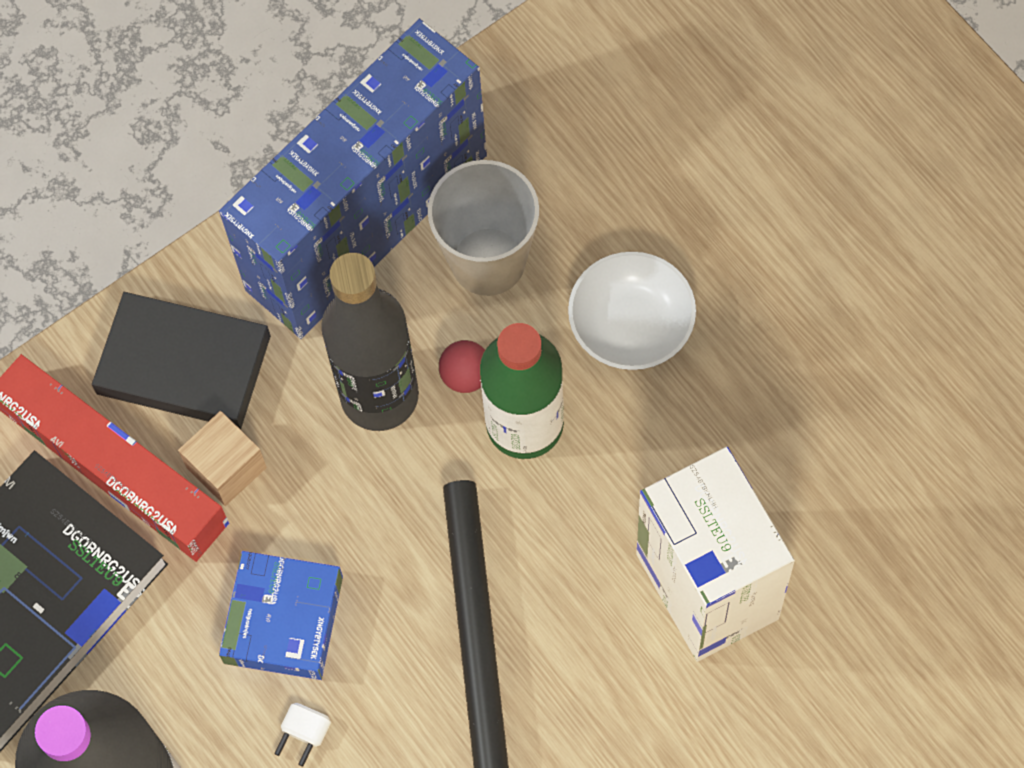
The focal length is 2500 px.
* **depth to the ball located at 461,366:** 6 ft
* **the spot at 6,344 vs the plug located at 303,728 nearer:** The plug located at 303,728
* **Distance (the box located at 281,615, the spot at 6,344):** 3 ft
